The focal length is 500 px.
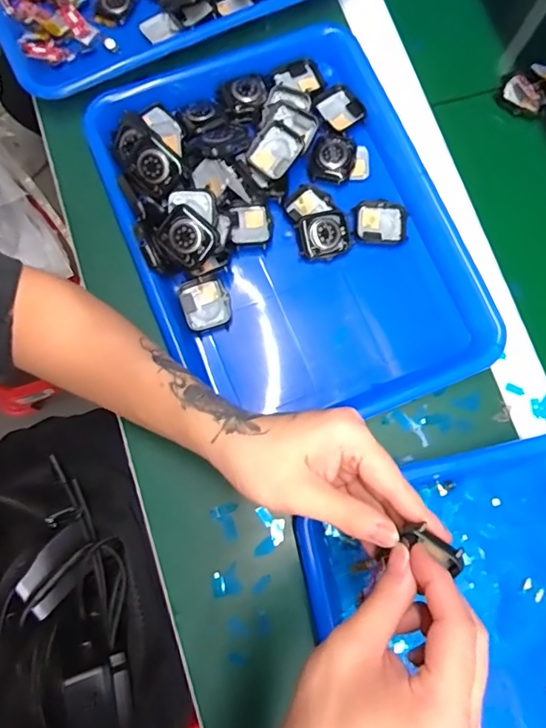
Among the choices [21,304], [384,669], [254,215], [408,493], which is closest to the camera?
[384,669]

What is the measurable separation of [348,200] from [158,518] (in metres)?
0.306

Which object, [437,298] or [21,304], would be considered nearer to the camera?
[21,304]

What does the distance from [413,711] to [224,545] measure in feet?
0.630

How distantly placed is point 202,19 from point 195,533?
1.428 ft

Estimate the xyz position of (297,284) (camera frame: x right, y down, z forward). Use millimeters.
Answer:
(21, -68, 426)

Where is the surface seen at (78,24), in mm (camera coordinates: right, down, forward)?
(-175, -305, 450)

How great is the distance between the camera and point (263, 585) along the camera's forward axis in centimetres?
38.1

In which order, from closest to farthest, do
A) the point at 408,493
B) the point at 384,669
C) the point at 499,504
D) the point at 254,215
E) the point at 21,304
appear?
the point at 384,669 → the point at 408,493 → the point at 21,304 → the point at 499,504 → the point at 254,215

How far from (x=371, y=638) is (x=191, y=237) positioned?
290mm

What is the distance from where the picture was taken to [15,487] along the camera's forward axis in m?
0.460

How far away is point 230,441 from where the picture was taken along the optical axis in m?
0.297

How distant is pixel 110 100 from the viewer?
1.378ft

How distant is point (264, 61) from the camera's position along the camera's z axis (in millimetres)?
442

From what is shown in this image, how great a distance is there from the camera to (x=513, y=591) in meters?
0.371

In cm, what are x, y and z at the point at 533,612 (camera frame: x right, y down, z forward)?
(19.2, 18.4, 36.9)

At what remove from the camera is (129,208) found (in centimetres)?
39.9

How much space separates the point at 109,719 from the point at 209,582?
147 mm

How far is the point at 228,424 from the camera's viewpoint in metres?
0.303

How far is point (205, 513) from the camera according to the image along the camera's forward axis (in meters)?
0.385

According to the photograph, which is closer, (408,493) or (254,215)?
(408,493)

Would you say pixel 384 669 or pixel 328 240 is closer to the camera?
pixel 384 669

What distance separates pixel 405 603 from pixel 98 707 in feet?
0.944
